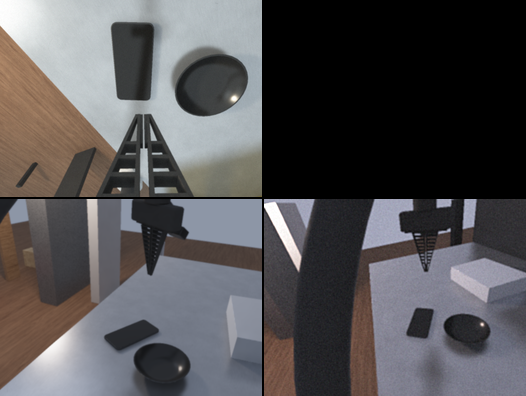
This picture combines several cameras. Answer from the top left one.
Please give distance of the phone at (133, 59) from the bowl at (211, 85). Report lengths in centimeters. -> 17.0 centimeters
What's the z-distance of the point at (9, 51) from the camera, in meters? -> 1.112 meters
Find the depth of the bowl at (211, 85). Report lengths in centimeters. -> 29.0 centimeters
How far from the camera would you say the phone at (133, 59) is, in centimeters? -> 27.7 centimeters
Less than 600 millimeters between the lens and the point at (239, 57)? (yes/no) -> yes
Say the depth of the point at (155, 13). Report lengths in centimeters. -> 23.9 centimeters
